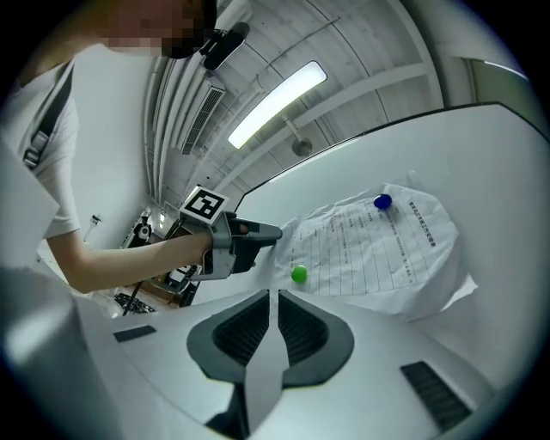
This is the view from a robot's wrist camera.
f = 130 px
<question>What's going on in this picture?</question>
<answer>A person holds a black gripper with a square marker on it near a crumpled printed sheet on a white surface, seen through a fisheye camera with another gripper's jaws in the foreground.</answer>
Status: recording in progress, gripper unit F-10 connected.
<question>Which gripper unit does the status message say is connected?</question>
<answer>Unit F-10</answer>
<question>Tell me the distance between the spot at (x=288, y=126) and the paper near (x=387, y=249). Give it in centimetres.</question>
<answer>A string stretched from the spot at (x=288, y=126) to the paper near (x=387, y=249) would measure 148.8 centimeters.</answer>
<question>Depth check: which is nearer the camera, the spot at (x=260, y=123) or the spot at (x=296, y=167)?</question>
<answer>Comparing the spot at (x=260, y=123) with the spot at (x=296, y=167), the nearer to the camera is the spot at (x=296, y=167).</answer>
<question>The green magnet near (x=297, y=274) closer than the paper near (x=387, y=249)? Reply YES or NO.</question>
<answer>NO</answer>
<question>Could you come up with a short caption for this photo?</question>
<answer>Hand-held grippers at work beside a wrinkled page on a whiteboard-like surface.</answer>
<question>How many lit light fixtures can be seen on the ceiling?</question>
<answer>There is one lit light fixture on the ceiling.</answer>
